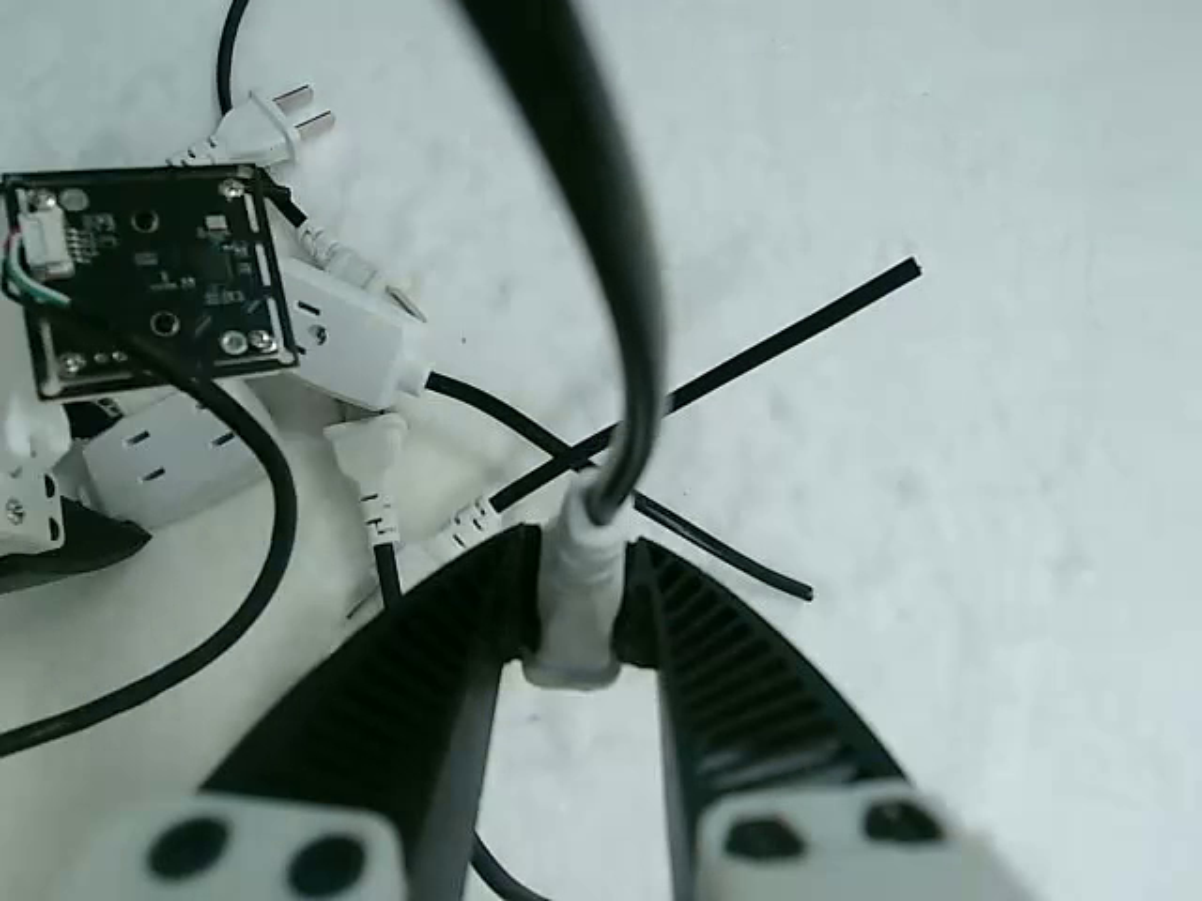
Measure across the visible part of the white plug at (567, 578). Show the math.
True size ~ 1.3 cm
Edges: (537, 576), (623, 582)
Apparent size = sqrt((623 - 537)**2 + (582 - 576)**2) = 86 px
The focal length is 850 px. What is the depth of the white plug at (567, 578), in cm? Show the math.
Depth = focal length * true size / apparent size = 850 * 1.3 / 86 = 12.8 cm
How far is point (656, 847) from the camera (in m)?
0.239
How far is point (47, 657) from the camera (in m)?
0.251
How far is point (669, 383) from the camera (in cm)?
26.8
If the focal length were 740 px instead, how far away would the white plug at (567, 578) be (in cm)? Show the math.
Depth = focal length * true size / apparent size = 740 * 1.3 / 86 = 11.2 cm
